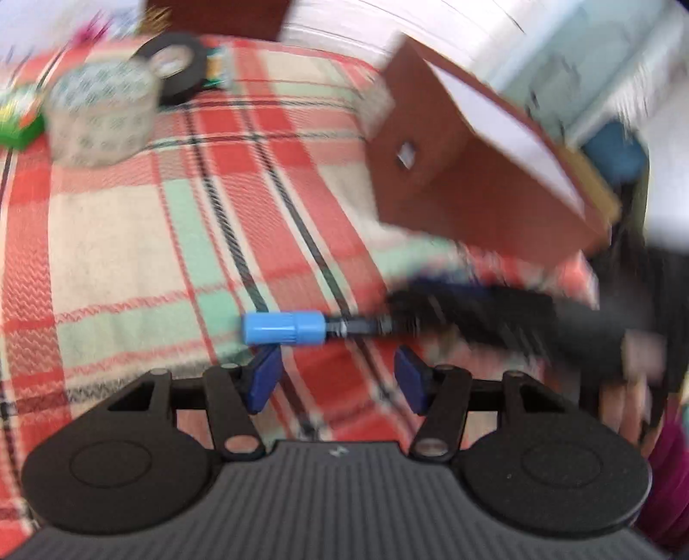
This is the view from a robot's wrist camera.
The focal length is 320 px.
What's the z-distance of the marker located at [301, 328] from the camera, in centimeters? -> Around 14.4 cm.
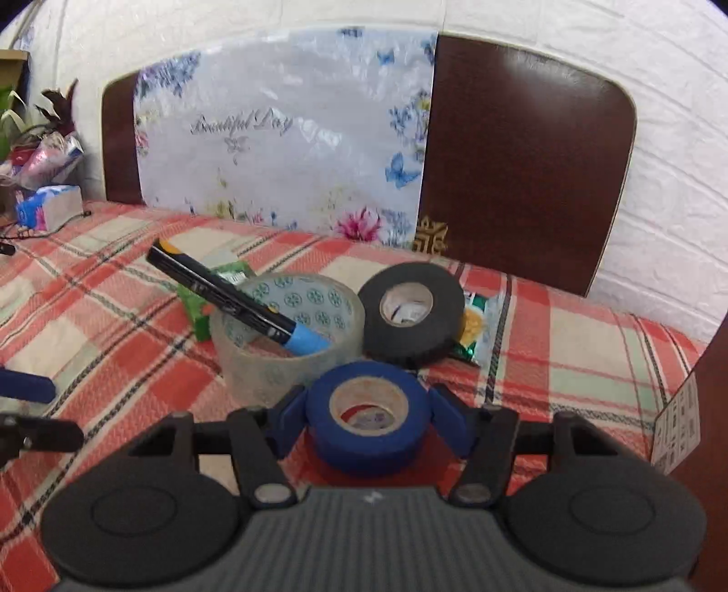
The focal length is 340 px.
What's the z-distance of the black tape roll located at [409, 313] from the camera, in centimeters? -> Around 20.8 cm.
